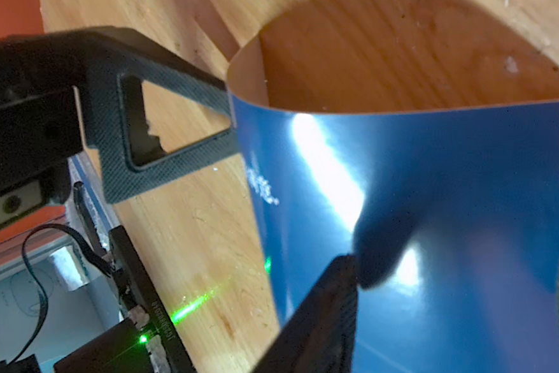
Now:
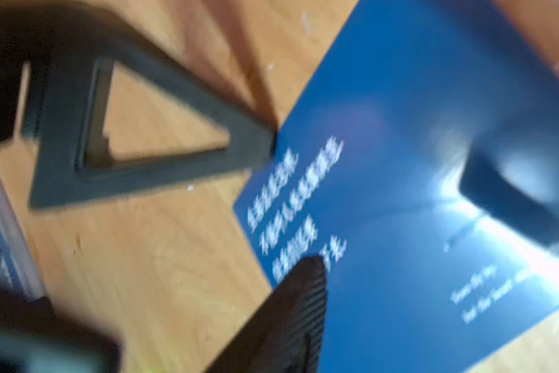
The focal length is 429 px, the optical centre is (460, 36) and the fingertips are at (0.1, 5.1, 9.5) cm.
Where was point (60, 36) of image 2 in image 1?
[87, 58]
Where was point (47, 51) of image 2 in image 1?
[82, 74]
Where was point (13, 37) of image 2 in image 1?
[44, 65]
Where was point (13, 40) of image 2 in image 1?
[45, 68]
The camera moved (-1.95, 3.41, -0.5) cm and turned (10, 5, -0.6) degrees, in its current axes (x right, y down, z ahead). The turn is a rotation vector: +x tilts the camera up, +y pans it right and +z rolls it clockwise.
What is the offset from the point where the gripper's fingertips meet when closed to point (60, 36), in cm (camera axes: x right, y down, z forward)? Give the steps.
Match in image 1: (87, 58)
Lens distortion: small
With the camera's turn undone = (87, 58) rotated by (-10, -5, 0.6) degrees = (4, 135)
Disparity in y = 135 - 36 = 99 px
Pixels from centre = 135 - 36 = 99 px
Depth = (focal length * move down - pixels from centre * move ahead) / disparity = (429 * 3.41 - 99 * (-0.5)) / 99 = (1462.89 - (-49.5)) / 99 = 1512.39 / 99 = 15.3 cm
Right of the camera = (x - centre x) * depth / focal length = (60 - 460) * 15.3 / 429 = -14.3 cm
Down from the camera = (y - centre y) * depth / focal length = (36 - 36) * 15.3 / 429 = 0.0 cm
Offset = (right, down, depth) - fingertips = (-14.3, 0.0, 15.3) - (0.1, 5.1, 9.5) = (-14.4, -5.1, 5.8) cm
Between the fingers? no
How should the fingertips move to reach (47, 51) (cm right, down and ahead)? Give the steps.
Match in image 1: (82, 74)
Lens distortion: small
With the camera's turn undone = (82, 74) rotated by (-10, -5, 0.6) degrees = (-5, 154)
Disparity in y = 154 - 51 = 103 px
Pixels from centre = 154 - 36 = 118 px
Depth = (focal length * move down - pixels from centre * move ahead) / disparity = (429 * 3.41 - 118 * (-0.5)) / 103 = (1462.89 - (-59)) / 103 = 1521.89 / 103 = 14.8 cm
Right of the camera = (x - centre x) * depth / focal length = (47 - 460) * 14.8 / 429 = -14.2 cm
Down from the camera = (y - centre y) * depth / focal length = (51 - 36) * 14.8 / 429 = 0.5 cm
Offset = (right, down, depth) - fingertips = (-14.2, 0.5, 14.8) - (0.1, 5.1, 9.5) = (-14.3, -4.6, 5.3) cm
Between the fingers? no
